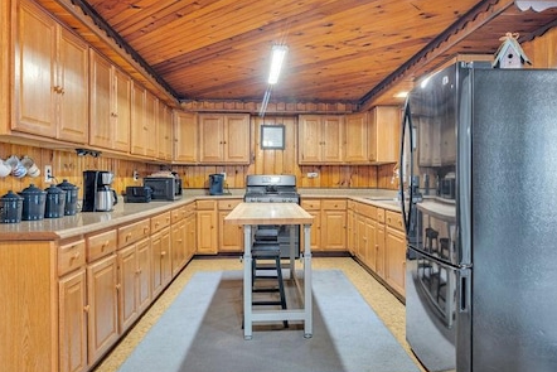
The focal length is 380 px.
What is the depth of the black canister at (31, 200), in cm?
224.2
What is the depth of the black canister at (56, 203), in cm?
243.9
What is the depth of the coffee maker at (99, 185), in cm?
301.6
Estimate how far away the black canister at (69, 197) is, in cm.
264.6
